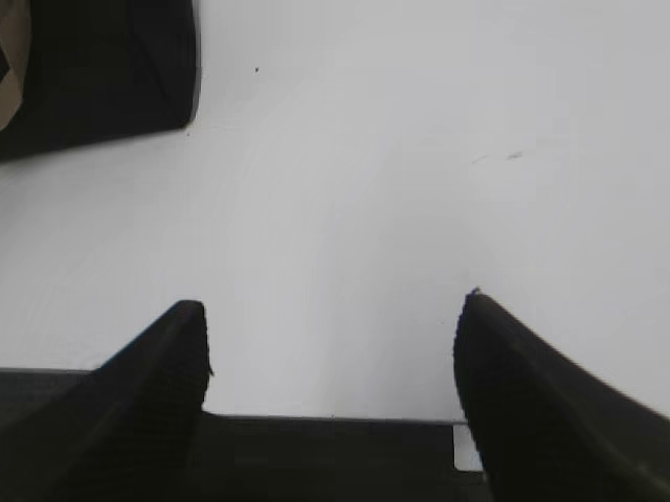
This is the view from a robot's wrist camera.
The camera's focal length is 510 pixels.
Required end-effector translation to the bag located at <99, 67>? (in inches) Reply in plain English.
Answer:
Head 5.8 in left, 1.2 in up and 10.1 in forward.
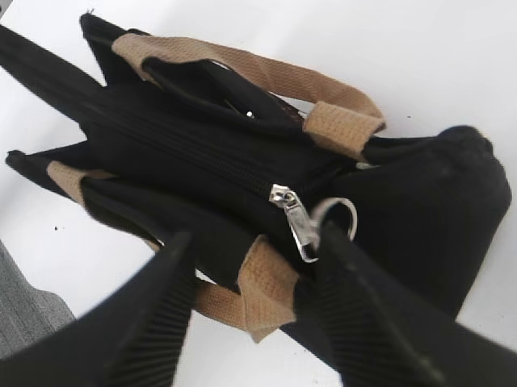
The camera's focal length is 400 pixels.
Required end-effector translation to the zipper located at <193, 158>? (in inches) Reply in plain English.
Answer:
Head 1.1 in left, 0.2 in up and 2.8 in forward.
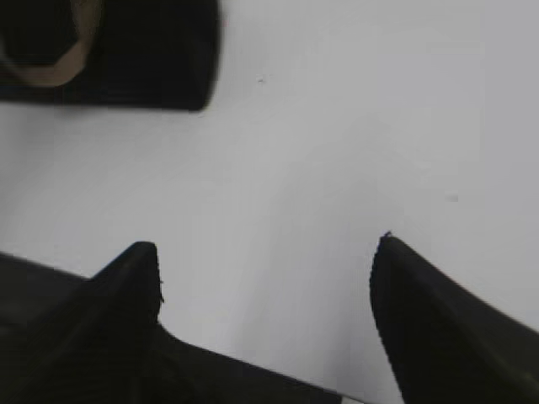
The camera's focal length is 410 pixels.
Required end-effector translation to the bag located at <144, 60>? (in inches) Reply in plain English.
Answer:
Head 3.9 in left, 1.0 in up and 10.5 in forward.
